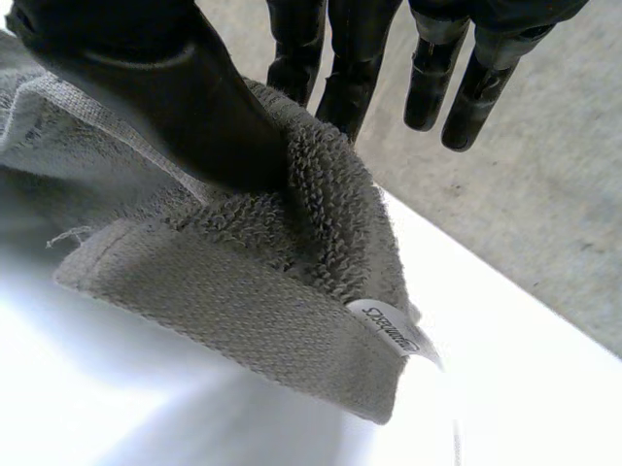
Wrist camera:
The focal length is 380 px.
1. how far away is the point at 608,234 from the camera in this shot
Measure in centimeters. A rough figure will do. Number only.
54
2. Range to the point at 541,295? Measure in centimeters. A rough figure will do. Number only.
59
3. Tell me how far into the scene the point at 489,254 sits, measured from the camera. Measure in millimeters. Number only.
628
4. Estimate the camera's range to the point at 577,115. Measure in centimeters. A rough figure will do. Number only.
54
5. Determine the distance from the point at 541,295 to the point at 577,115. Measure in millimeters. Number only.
272
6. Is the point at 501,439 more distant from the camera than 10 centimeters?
yep
